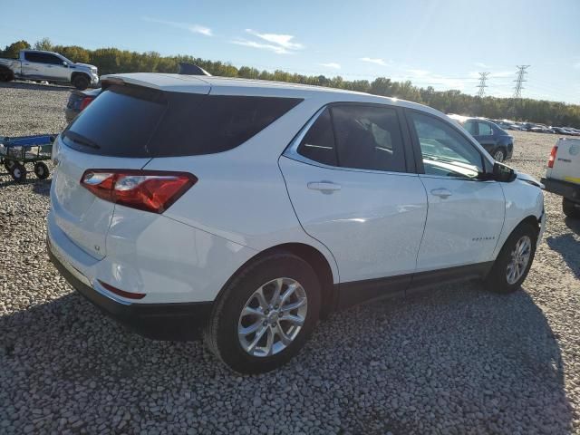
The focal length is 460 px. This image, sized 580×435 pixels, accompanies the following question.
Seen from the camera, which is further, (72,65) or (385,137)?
(72,65)

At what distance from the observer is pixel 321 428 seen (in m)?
2.53

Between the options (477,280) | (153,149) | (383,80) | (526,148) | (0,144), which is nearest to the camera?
(153,149)

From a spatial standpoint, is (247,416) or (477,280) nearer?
(247,416)

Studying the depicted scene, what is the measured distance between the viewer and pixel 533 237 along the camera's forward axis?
4758 mm

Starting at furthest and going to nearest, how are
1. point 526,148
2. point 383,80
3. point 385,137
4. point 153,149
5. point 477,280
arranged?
point 383,80, point 526,148, point 477,280, point 385,137, point 153,149

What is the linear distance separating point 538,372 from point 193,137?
2.95 m

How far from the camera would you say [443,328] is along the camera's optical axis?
3.79m

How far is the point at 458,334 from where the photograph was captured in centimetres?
372

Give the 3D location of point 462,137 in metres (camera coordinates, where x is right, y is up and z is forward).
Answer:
(1.49, 0.69, 3.95)

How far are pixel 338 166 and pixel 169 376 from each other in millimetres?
1697

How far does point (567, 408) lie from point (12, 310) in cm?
389

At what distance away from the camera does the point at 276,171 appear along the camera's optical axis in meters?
2.66

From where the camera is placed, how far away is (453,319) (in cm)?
398

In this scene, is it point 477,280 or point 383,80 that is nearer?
point 477,280

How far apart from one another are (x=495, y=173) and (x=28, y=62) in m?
27.9

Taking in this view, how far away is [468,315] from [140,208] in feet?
10.2

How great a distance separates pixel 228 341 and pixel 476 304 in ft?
8.99

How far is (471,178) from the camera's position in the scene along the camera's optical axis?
3.89 metres

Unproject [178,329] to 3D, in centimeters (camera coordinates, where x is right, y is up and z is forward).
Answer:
(-62, -62, 251)

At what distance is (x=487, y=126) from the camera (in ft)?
44.5

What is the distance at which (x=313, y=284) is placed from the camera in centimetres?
293

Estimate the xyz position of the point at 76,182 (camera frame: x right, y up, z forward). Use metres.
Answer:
(-1.21, 0.20, 2.58)
